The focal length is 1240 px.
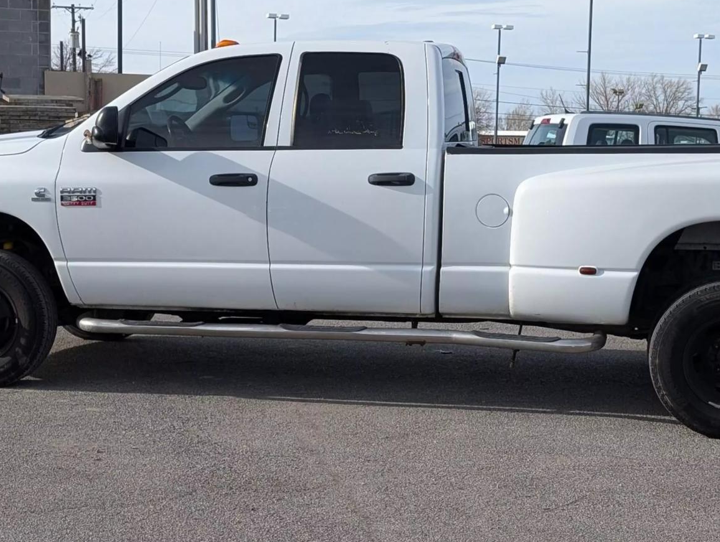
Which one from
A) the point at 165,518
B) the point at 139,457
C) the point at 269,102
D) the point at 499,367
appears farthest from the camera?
the point at 499,367

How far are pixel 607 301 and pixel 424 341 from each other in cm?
104

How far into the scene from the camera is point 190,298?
7355 millimetres

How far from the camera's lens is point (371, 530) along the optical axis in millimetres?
5060

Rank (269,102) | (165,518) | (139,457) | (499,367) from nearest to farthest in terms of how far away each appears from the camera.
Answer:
(165,518)
(139,457)
(269,102)
(499,367)

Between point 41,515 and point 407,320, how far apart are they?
2.72 m

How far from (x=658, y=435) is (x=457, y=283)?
1381 mm

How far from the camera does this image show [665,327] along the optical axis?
21.8 ft

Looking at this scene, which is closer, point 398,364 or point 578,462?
point 578,462

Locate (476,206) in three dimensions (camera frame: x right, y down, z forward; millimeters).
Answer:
(654, -358, 6943)

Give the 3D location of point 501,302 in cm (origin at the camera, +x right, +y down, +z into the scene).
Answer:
(80, 17, 698)

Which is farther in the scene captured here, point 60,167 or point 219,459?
point 60,167

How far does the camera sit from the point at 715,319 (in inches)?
260

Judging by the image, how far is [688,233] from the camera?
6820mm

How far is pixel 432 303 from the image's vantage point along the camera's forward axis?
7.07 m

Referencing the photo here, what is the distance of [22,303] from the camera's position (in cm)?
743

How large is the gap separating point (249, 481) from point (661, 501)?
1861mm

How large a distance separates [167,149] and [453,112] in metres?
1.75

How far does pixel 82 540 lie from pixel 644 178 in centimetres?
351

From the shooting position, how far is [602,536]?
5013mm

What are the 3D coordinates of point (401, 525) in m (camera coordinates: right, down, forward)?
(0.17, 1.05, 5.13)

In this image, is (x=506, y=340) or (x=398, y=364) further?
(x=398, y=364)

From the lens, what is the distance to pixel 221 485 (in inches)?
224
